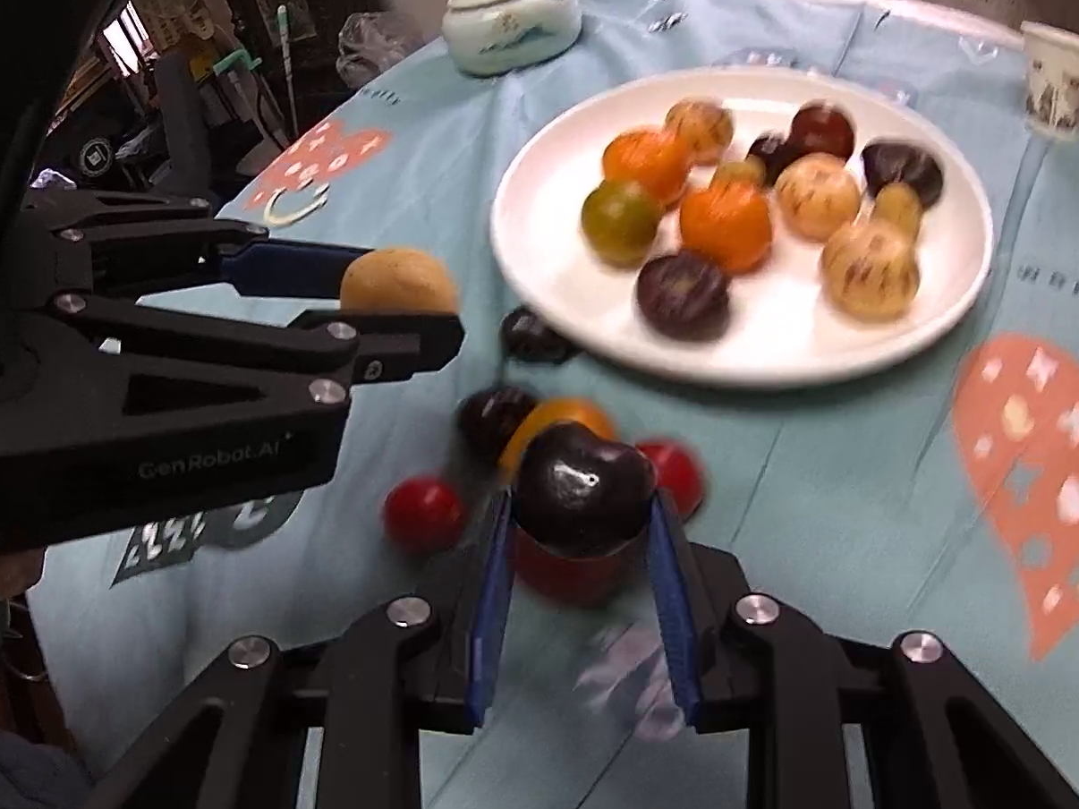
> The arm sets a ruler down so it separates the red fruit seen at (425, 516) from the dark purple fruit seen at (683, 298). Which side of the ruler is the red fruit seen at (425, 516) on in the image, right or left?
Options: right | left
left
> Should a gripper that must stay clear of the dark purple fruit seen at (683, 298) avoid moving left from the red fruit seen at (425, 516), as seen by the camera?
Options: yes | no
no
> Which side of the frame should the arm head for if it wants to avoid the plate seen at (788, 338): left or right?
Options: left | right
left
